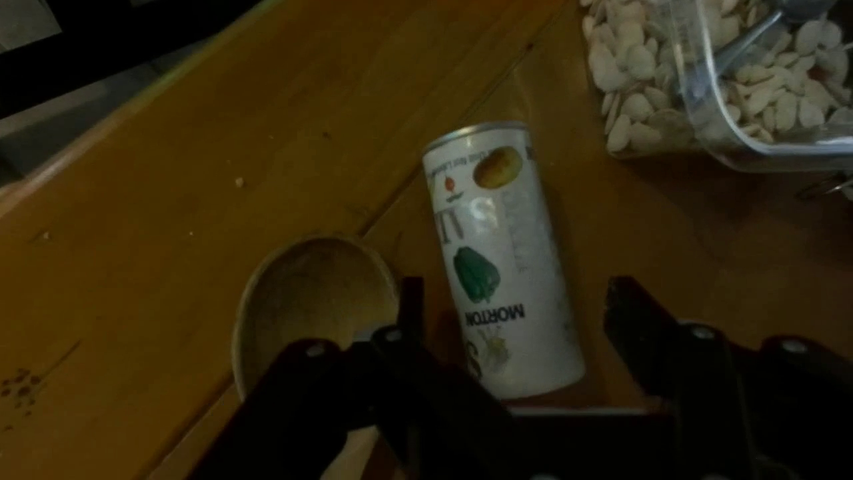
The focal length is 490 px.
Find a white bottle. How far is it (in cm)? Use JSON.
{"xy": [507, 266], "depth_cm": 15.6}
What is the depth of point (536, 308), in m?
0.158
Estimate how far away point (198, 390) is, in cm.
14.8
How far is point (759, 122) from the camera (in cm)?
21.1
